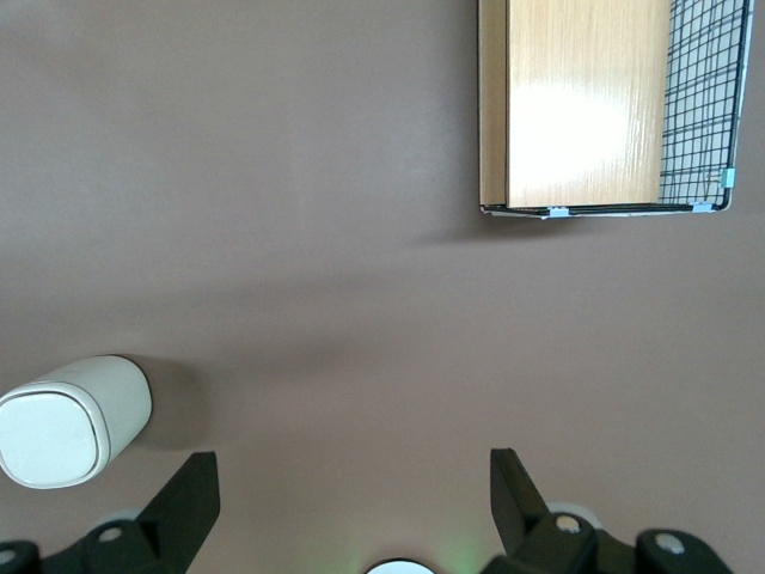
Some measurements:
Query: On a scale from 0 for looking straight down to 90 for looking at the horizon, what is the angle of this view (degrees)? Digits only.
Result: 10
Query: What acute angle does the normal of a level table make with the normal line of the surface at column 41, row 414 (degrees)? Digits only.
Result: 1
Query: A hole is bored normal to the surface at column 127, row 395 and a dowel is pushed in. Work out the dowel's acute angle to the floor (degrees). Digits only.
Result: 3
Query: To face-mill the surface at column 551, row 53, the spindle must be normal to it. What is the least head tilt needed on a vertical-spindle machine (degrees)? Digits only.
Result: 2
